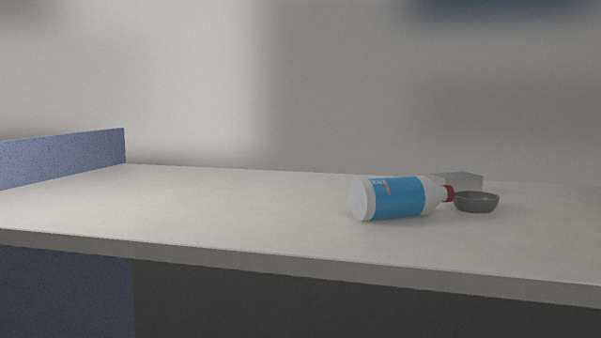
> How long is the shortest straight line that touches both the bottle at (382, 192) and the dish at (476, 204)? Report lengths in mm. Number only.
16
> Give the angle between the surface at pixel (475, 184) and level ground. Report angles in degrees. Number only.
90
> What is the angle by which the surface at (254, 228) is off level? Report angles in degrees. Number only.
0
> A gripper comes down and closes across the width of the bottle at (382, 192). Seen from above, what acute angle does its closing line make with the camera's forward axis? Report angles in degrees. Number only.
19
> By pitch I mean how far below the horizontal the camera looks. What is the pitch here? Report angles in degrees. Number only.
9
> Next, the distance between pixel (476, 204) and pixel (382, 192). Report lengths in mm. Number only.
184
